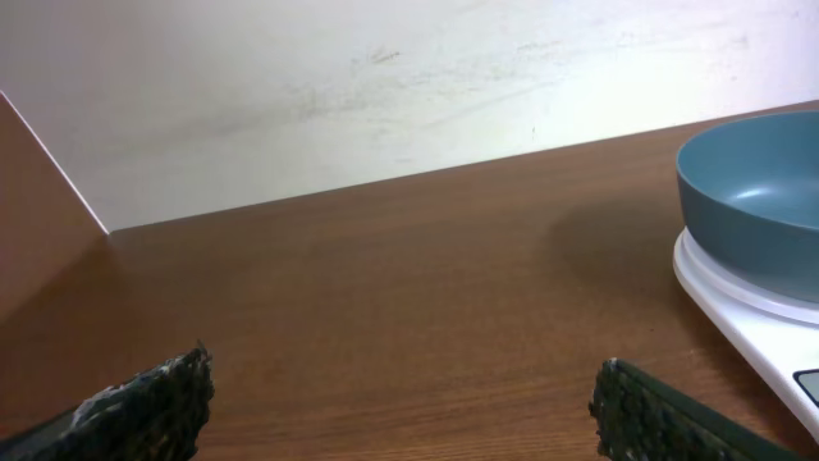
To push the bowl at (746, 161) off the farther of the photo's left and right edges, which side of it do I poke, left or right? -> right
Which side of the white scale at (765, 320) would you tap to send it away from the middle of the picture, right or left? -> left
